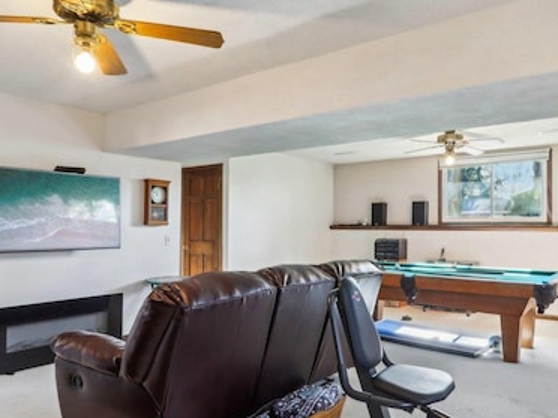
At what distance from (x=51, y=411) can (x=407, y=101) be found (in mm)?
3074

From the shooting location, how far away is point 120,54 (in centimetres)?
315

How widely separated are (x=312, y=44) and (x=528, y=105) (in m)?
1.42

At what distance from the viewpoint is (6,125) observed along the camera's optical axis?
162 inches

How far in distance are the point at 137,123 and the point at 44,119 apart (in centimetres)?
83

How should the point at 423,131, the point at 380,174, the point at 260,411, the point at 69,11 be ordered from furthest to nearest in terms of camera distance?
1. the point at 380,174
2. the point at 423,131
3. the point at 260,411
4. the point at 69,11

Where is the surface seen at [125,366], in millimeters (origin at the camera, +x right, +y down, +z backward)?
(-697, 721, -2076)

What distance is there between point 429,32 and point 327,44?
634 mm

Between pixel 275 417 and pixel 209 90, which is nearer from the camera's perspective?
pixel 275 417

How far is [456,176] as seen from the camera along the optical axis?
23.1ft

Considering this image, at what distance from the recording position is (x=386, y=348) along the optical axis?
4521mm

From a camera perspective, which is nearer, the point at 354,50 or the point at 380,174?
the point at 354,50

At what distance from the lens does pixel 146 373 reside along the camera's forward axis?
2.04 metres

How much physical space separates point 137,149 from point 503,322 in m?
3.91

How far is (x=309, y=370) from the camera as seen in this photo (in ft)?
9.91

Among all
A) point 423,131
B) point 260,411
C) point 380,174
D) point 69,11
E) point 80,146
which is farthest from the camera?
point 380,174

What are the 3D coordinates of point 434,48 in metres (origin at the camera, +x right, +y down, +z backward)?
(0.91, -0.93, -2.61)

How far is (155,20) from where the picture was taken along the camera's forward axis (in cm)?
260

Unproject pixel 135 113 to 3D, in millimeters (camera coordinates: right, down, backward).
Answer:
(-1375, -924, -4482)

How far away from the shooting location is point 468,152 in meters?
5.93

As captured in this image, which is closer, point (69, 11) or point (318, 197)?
point (69, 11)

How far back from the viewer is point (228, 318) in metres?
2.16

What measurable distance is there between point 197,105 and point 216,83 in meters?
0.30
